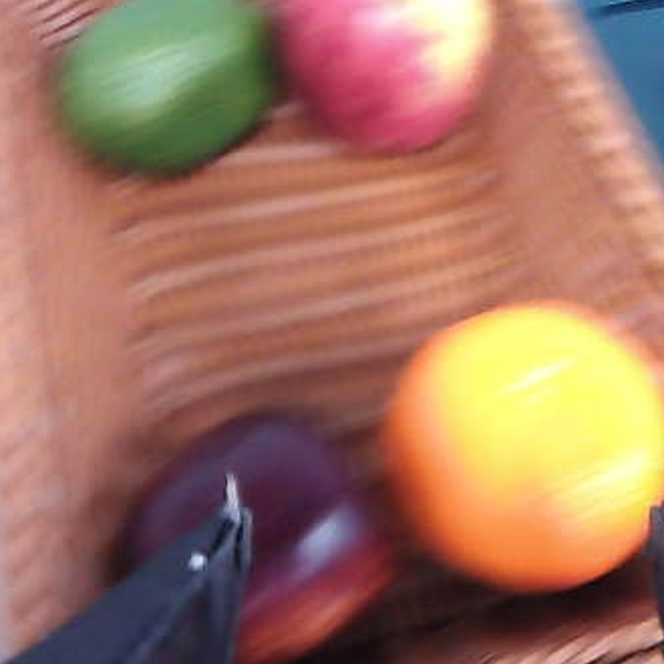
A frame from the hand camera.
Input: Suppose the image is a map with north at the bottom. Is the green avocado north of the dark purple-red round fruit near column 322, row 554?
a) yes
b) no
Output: b
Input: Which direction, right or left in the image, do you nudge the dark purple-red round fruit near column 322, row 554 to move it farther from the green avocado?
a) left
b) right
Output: b
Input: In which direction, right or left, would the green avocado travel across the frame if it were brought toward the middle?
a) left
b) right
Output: b
